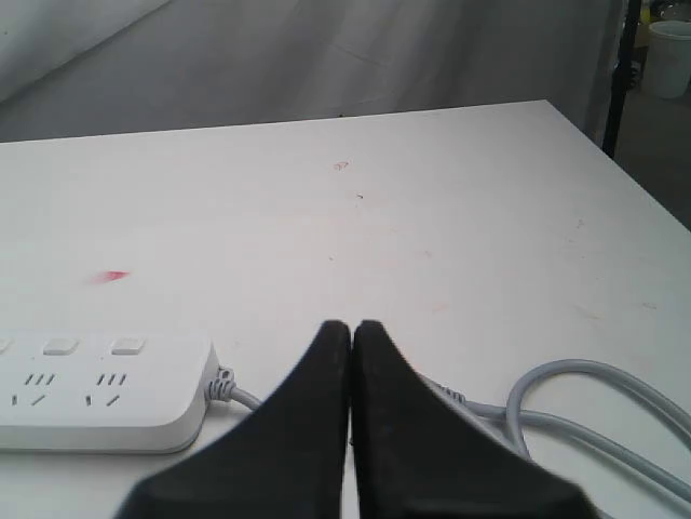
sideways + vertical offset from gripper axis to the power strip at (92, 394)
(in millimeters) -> left: 140 mm and down: 114 mm
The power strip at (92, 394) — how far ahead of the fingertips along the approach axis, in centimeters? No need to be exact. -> 15 cm
